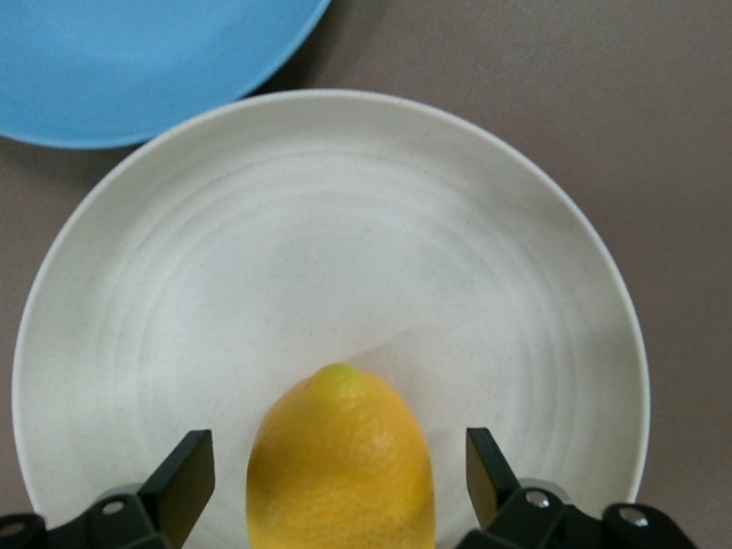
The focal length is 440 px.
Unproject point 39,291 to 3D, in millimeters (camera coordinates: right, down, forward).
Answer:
(-113, 5, 150)

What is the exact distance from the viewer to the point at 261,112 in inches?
5.86

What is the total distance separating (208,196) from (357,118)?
63mm

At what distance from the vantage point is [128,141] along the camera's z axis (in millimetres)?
150

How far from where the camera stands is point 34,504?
15.4cm

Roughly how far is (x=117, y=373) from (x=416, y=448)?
0.12 m

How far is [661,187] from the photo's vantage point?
0.18 m

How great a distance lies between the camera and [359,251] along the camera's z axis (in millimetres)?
176

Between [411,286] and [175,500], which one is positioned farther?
[411,286]

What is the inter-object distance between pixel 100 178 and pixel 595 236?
194mm

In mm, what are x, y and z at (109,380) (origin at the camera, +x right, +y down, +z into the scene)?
(-103, 41, 174)

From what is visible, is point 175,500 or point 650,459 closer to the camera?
point 175,500

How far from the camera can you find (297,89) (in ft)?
0.58

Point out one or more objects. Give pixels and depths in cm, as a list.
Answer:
- blue plate (136, 57): 16.5 cm

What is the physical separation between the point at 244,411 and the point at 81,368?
6.3 centimetres

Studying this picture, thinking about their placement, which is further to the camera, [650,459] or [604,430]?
[650,459]

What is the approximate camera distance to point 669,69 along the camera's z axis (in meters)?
0.17

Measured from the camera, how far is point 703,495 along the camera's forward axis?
186 millimetres
